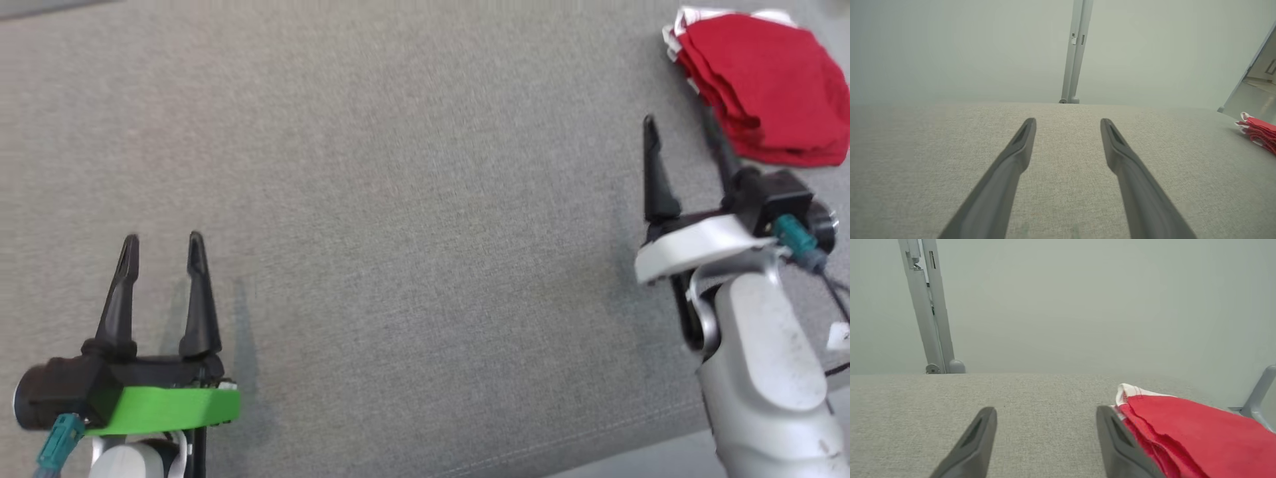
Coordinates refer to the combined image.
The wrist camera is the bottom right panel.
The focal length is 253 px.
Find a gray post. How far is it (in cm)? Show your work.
Pixel: (924, 298)
Endpoints: (911, 295), (943, 288)
Apparent size = √((943 - 911)² + (295 - 288)²) = 33 px
Physical size ≈ 7.6 cm
Depth = focal length · physical size / apparent size = 253 · 7.6 / 33 = 58.3 cm
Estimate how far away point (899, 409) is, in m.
0.288
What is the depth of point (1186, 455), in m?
0.177
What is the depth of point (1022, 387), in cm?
34.5
